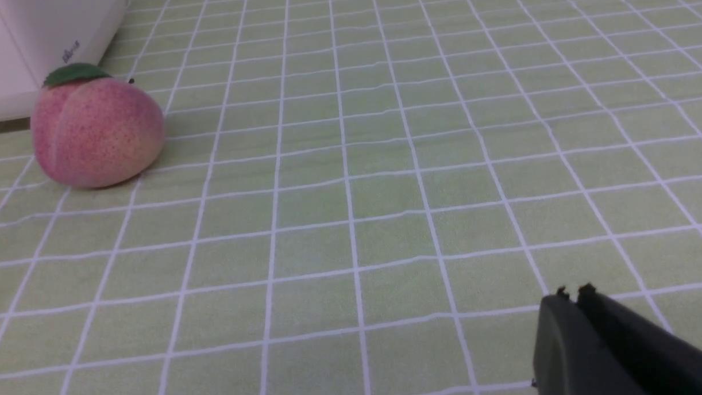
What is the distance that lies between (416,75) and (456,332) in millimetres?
250

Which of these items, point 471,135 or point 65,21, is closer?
point 471,135

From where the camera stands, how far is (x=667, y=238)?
0.274 meters

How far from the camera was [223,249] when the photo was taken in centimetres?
31.0

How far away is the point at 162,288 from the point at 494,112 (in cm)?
25.4

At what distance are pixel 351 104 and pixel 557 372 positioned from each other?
348 millimetres

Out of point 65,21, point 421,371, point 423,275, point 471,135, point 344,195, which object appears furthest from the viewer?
point 65,21

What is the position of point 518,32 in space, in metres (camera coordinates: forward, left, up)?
(0.471, -0.151, 0.149)

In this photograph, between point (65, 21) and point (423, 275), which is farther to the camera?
point (65, 21)

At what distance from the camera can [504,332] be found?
24.5cm

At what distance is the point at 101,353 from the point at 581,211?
0.269 metres

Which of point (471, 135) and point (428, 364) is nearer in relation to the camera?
point (428, 364)

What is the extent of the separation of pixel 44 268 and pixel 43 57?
0.169 m

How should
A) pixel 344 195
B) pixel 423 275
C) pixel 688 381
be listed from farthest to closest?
pixel 344 195, pixel 423 275, pixel 688 381

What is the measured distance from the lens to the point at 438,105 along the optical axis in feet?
1.303

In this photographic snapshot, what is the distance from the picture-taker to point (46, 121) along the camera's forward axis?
0.328m

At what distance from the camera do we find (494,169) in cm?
33.3

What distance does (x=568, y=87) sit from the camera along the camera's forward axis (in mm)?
393

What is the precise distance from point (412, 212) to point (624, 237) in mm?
117

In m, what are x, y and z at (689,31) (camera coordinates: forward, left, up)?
(0.437, -0.287, 0.141)

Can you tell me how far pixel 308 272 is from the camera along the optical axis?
288 mm

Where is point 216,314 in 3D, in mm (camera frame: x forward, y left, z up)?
(274, 70, -61)

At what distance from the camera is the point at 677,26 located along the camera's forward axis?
445 millimetres
